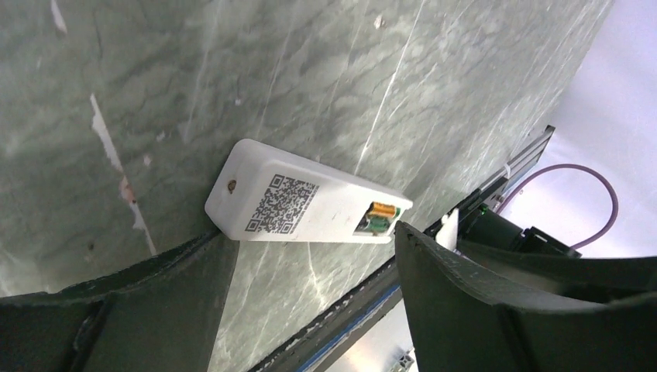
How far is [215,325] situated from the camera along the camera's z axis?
0.402 ft

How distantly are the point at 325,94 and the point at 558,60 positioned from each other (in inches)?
14.79

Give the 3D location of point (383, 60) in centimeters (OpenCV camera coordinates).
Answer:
(2.8, -6.3, 16.5)

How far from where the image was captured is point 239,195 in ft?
0.403

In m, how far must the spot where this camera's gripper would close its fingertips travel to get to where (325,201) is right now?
0.013

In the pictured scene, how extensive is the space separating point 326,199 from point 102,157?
0.286 ft

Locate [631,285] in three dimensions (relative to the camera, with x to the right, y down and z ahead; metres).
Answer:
(0.153, 0.049, 0.166)

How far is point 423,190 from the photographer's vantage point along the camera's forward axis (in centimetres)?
29.5

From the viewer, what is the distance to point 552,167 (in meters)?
0.624

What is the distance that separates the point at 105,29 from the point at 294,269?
160 millimetres

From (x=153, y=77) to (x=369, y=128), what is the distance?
117 millimetres

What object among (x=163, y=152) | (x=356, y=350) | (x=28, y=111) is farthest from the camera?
(x=356, y=350)

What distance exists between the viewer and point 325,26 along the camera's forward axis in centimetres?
12.9

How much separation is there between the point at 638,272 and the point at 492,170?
287 mm

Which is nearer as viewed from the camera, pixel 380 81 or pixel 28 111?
pixel 28 111

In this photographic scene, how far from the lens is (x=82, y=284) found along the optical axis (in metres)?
0.076

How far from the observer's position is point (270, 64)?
4.78 inches

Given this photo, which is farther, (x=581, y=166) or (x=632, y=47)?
(x=581, y=166)

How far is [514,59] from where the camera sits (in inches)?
11.21

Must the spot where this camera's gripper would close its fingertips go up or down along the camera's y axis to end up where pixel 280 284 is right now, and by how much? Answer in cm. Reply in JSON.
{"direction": "down", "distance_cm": 4.3}

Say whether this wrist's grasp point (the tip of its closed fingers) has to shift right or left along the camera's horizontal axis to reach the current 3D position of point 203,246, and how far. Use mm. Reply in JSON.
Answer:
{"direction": "left", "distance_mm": 34}

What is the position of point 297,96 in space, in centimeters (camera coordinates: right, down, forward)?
(-1.2, -3.8, 13.8)

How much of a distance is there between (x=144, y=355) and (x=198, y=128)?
0.071 meters

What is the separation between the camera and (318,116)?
15.3cm

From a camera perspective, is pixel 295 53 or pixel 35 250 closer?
pixel 35 250

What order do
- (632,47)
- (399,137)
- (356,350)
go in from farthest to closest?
(632,47)
(356,350)
(399,137)

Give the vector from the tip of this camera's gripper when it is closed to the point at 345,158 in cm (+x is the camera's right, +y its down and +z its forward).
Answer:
(1.6, -3.4, 3.6)
